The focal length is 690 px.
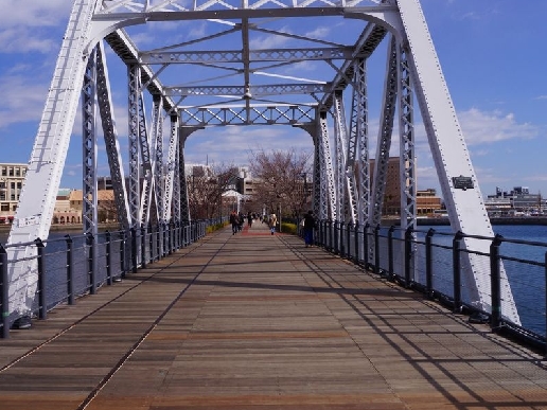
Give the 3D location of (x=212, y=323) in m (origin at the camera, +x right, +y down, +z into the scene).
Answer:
(-0.75, 1.45, 8.45)

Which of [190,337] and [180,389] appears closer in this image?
[180,389]

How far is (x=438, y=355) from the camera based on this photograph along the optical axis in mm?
6497

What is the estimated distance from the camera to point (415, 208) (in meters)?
13.8

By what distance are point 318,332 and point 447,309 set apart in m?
2.35

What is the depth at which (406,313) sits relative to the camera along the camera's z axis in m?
9.10

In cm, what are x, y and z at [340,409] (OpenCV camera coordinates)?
(46, 140, 479)

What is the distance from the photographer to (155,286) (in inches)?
502

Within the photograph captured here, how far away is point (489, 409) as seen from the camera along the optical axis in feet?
15.7

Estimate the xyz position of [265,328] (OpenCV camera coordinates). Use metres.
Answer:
(-0.09, 1.44, 8.04)

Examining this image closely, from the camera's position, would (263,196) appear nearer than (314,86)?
No

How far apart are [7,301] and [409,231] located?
6679 mm

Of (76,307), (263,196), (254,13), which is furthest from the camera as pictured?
(263,196)

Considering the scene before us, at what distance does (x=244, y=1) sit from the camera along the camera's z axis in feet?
43.1

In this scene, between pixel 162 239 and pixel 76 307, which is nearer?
pixel 76 307

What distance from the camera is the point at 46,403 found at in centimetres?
497

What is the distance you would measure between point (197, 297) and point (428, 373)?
5834 mm

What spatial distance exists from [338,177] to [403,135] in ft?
41.0

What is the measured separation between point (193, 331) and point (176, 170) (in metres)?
24.7

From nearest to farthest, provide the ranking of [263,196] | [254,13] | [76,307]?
[76,307], [254,13], [263,196]

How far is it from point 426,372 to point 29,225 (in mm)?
6412

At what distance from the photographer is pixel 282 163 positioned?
5745 cm

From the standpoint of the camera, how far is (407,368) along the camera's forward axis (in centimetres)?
602
